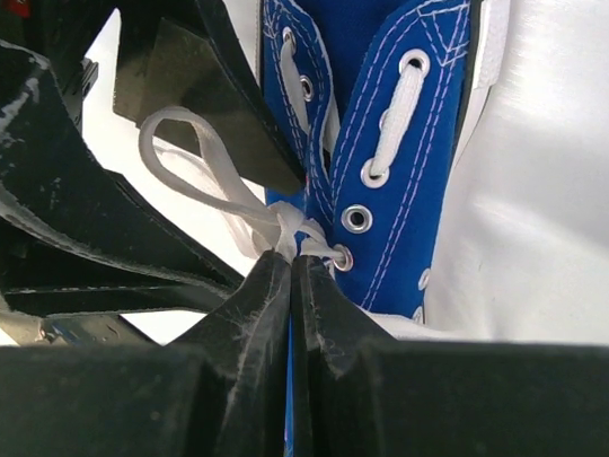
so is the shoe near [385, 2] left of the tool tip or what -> No
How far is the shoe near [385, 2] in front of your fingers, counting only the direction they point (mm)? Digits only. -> 55
